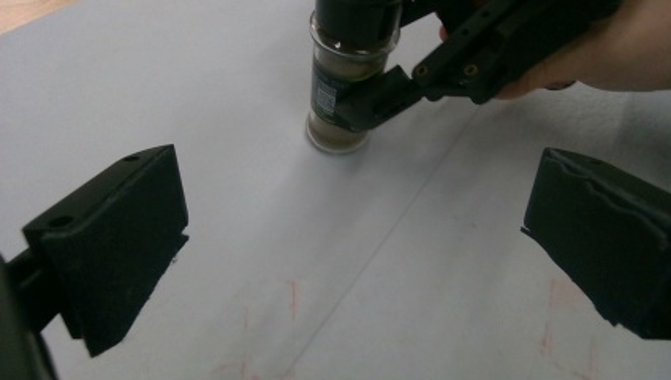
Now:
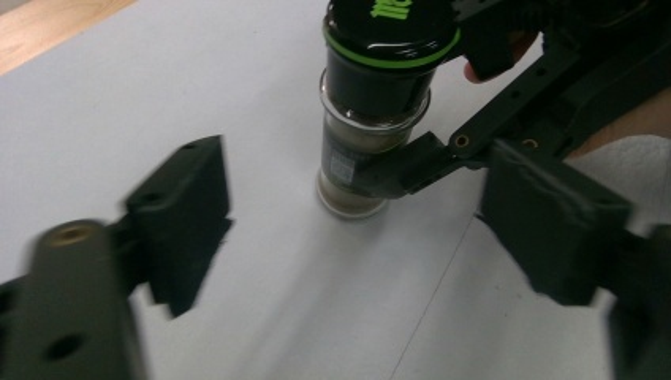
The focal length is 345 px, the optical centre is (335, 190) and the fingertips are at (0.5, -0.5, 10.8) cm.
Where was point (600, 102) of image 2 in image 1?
[528, 35]
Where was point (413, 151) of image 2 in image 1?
[383, 80]
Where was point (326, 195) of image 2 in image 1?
[314, 132]
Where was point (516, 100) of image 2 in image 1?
[466, 37]
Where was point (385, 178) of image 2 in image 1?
[359, 103]
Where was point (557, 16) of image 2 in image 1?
out of view
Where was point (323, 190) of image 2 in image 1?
[311, 128]
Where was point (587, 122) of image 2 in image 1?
[519, 53]
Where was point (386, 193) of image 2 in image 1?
[364, 122]
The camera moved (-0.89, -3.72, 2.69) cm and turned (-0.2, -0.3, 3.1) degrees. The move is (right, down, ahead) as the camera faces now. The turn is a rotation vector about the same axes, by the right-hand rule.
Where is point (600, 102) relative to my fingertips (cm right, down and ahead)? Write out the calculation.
In image 1: (528, 35)
Lens distortion: small
Corrected for the turn = (528, 35) rotated by (0.2, 0.3, -3.1) degrees = (522, 23)
Disparity in y = 23 - 102 = -79 px
Pixels from centre = 23 - 190 = -167 px
Depth = (focal length * move down - pixels from centre * move ahead) / disparity = (345 * (-3.72) - (-167) * 2.69) / (-79) = (-1283.4 - (-449.23)) / (-79) = -834.17 / (-79) = 10.6 cm
Right of the camera = (x - centre x) * depth / focal length = (600 - 335) * 10.6 / 345 = 8.1 cm
Down from the camera = (y - centre y) * depth / focal length = (102 - 190) * 10.6 / 345 = -2.7 cm
From the fingertips = (right, down, depth) - fingertips = (8.1, -2.7, 10.6) - (0.5, -0.5, 10.8) = (7.6, -2.2, -0.2) cm
Between the fingers? no
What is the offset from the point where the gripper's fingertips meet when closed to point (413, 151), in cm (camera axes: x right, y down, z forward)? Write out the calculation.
In image 1: (383, 80)
Lens distortion: small
Corrected for the turn = (383, 80) rotated by (0.2, 0.3, -3.1) degrees = (379, 76)
Disparity in y = 76 - 151 = -75 px
Pixels from centre = 76 - 190 = -114 px
Depth = (focal length * move down - pixels from centre * move ahead) / disparity = (345 * (-3.72) - (-114) * 2.69) / (-75) = (-1283.4 - (-306.66)) / (-75) = -976.74 / (-75) = 13.0 cm
Right of the camera = (x - centre x) * depth / focal length = (413 - 335) * 13.0 / 345 = 2.9 cm
Down from the camera = (y - centre y) * depth / focal length = (151 - 190) * 13.0 / 345 = -1.5 cm
From the fingertips = (right, down, depth) - fingertips = (2.9, -1.5, 13.0) - (0.5, -0.5, 10.8) = (2.4, -1.0, 2.2) cm
Between the fingers? no
